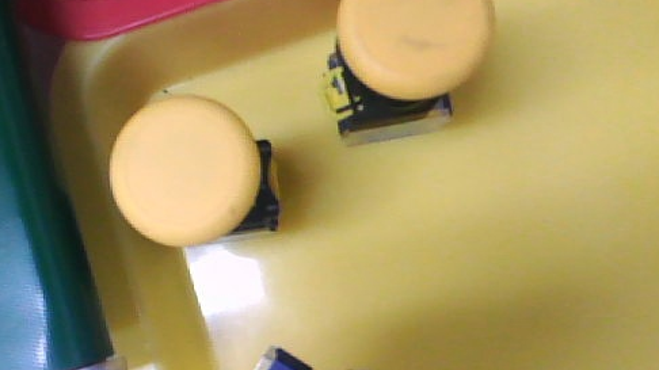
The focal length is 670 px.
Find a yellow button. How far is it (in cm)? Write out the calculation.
Position in the image: (416, 8)
Endpoints: (338, 23), (492, 23)
Span in the image = 492 − 338 = 154 px
Real span ≈ 3.7 cm
Depth = focal length × real span ÷ span in the image = 670 × 3.7 ÷ 154 = 16.1 cm
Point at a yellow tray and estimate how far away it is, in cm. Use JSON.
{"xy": [488, 262], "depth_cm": 23.3}
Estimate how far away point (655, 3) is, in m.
0.23
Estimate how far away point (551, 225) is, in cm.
23.2
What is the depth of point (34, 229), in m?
0.18
